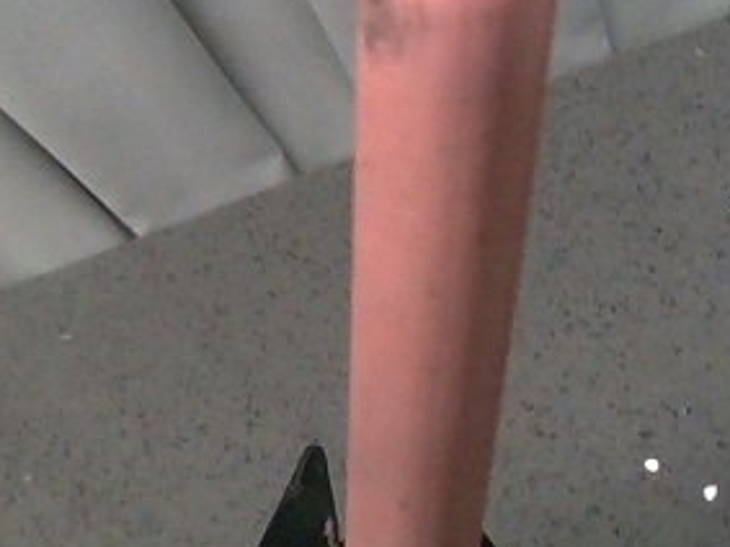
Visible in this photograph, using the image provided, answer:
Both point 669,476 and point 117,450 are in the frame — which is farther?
point 117,450

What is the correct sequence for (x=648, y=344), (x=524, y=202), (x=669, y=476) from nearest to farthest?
(x=524, y=202)
(x=669, y=476)
(x=648, y=344)

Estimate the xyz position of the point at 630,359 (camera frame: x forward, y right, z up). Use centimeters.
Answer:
(34.0, 8.4, -2.7)

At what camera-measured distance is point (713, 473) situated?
0.311 metres

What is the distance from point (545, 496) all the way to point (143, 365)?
17.5 cm

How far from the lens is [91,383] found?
42.4cm

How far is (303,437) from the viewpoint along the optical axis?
37.1 centimetres

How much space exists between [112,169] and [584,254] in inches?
7.48

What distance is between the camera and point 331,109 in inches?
16.92

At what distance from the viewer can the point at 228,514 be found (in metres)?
0.365

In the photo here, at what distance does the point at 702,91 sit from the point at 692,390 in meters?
0.119

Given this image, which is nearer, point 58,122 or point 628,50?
point 58,122

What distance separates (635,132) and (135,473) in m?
0.227

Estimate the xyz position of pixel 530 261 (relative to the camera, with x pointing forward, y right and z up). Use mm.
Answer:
(374, 58, 4)

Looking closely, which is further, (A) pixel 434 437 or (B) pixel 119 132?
(B) pixel 119 132

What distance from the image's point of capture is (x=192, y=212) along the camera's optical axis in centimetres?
45.1

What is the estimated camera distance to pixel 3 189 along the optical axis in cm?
42.4

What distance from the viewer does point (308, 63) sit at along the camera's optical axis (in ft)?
1.343

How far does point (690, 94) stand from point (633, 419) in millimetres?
129

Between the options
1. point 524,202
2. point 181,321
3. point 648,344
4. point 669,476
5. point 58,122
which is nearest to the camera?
point 524,202

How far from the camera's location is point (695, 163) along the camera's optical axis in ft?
1.215

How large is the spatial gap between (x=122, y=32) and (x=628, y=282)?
19.7 centimetres

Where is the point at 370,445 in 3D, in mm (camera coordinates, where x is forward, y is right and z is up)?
(62, 0, -10)
